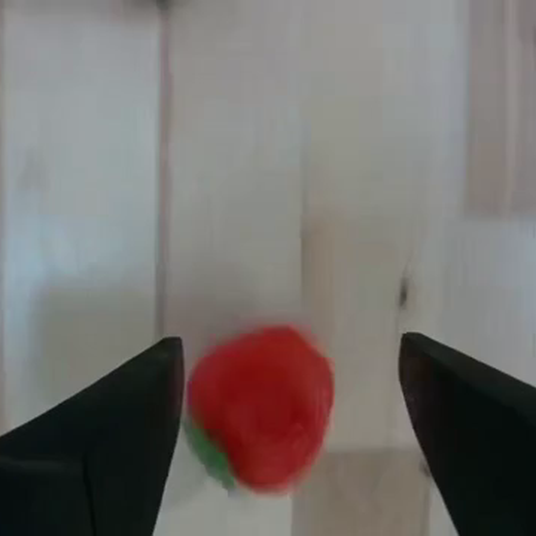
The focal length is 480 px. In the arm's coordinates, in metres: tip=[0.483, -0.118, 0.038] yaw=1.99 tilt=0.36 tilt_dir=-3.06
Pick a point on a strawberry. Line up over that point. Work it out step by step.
Strawberry: at (262, 405)
Where the gripper would land: (267, 337)
Offset right in the image ~ -0.003 m
Offset up in the image ~ -0.017 m
Image right, in the arm's axes = (cos(yaw), sin(yaw)) = (cos(1.99), sin(1.99)) = (-0.407, 0.913)
Image up, in the arm's axes = (-sin(yaw), cos(yaw)) = (-0.913, -0.407)
Move = offset right * image right + offset up * image up = -0.003 * (-0.407, 0.913) + (-0.017) * (-0.913, -0.407) = (0.017, 0.004) m
New position = tip + move = (0.483, -0.118) + (0.017, 0.004) = (0.500, -0.114) m
Length of the move = sqrt(0.017**2 + 0.004**2) = 0.017 m
Lined up already (within 0.02 m)? 0.017 < 0.02, so yes
